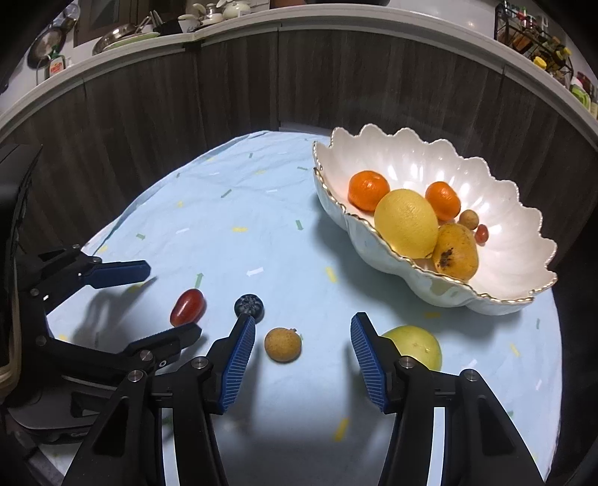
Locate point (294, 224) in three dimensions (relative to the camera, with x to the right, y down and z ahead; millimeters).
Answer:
(-8, -33, 229)

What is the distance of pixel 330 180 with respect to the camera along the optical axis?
0.213 m

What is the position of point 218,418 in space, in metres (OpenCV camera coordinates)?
(-0.052, 0.099, 0.110)

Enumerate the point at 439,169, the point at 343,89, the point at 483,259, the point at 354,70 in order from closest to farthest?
the point at 483,259, the point at 439,169, the point at 354,70, the point at 343,89

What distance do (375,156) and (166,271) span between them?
0.282m

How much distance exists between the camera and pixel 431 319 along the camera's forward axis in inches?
6.30

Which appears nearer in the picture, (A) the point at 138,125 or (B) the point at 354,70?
(B) the point at 354,70

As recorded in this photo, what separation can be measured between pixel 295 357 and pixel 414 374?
0.089 metres

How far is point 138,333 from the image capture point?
0.140 metres

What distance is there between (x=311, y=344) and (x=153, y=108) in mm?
866

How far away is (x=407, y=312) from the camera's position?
16.6 cm

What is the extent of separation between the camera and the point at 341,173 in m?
0.240

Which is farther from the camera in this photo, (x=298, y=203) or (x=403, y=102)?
(x=403, y=102)

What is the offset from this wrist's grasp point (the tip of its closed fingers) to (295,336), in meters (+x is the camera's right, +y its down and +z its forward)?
(-0.006, 0.013, 0.009)

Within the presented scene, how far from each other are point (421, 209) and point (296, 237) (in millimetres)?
115

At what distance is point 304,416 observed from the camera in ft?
0.380

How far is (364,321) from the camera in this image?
104 millimetres

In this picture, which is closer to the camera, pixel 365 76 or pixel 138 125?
pixel 365 76

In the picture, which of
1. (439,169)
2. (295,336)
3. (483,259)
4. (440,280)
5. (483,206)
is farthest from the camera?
(439,169)

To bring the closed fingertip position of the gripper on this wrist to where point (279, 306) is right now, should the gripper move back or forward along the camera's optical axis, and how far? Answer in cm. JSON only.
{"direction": "forward", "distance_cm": 4.0}

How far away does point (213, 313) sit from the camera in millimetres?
161

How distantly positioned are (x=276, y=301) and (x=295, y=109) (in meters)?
0.628

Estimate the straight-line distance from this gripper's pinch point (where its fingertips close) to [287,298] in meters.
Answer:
0.047

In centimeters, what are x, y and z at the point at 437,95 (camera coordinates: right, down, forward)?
(31.8, -38.0, 37.0)

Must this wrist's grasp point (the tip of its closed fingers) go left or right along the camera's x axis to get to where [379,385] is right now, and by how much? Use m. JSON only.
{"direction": "right", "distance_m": 0.025}

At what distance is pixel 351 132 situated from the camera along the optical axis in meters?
0.560

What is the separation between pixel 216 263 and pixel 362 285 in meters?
0.126
